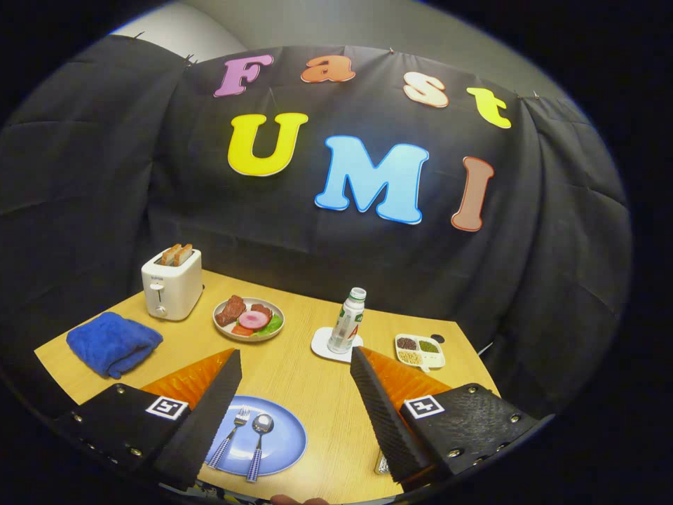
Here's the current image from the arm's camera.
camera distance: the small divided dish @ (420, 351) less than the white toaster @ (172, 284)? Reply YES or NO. NO
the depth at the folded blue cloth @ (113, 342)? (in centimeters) 25.1 centimeters, roughly.
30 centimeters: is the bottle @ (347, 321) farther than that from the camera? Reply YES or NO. YES
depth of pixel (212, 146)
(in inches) Pixel (212, 146) sits about 28.8 inches away.
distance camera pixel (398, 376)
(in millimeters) I'd estimate 103 millimeters.
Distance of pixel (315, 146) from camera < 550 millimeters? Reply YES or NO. NO
